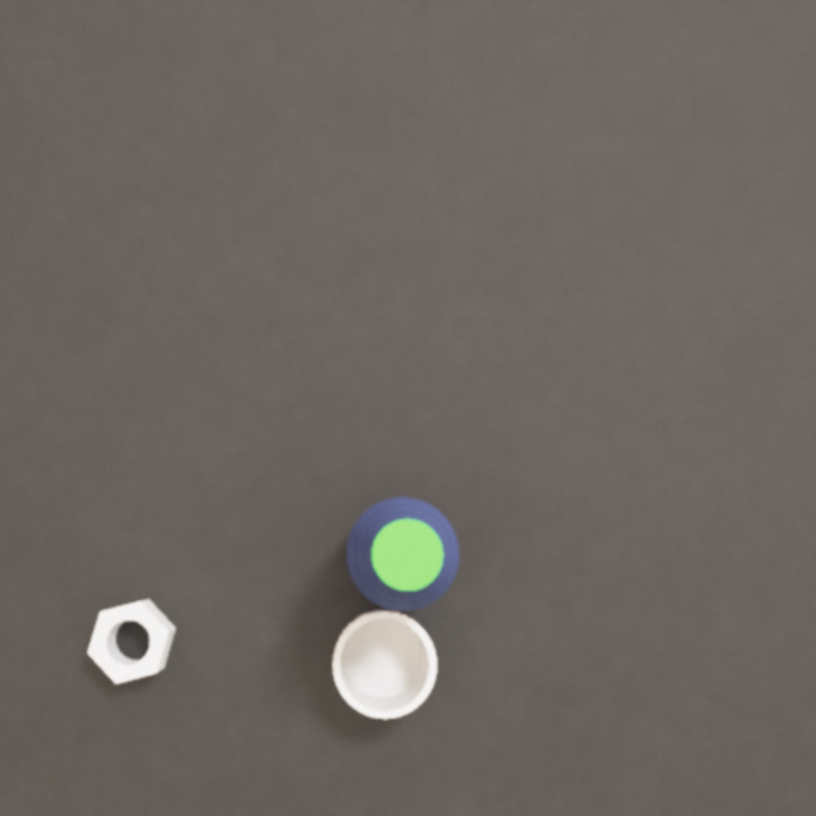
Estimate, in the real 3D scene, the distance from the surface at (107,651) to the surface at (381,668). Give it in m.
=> 0.149 meters
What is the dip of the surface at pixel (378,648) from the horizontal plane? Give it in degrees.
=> 0°
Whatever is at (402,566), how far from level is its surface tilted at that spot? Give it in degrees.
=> 0°
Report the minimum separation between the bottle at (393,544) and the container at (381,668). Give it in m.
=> 0.004 meters
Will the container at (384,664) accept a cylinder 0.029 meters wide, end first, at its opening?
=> yep
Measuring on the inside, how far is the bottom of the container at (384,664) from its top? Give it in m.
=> 0.034 meters
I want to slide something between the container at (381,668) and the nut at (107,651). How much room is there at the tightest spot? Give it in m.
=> 0.091 meters
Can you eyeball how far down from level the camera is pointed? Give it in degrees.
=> 81°
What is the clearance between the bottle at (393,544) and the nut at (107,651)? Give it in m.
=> 0.103 meters
